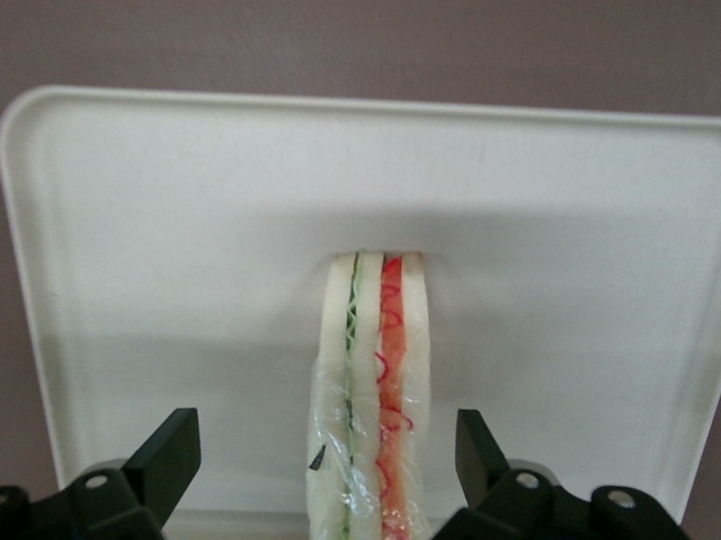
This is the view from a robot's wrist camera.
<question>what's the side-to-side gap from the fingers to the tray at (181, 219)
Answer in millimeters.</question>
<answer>Left by 81 millimeters</answer>
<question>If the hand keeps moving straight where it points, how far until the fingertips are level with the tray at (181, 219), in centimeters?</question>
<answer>7.4 centimeters</answer>
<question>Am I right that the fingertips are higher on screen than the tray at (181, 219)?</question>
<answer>No</answer>
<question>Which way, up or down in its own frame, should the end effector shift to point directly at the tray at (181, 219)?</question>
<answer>Up</answer>
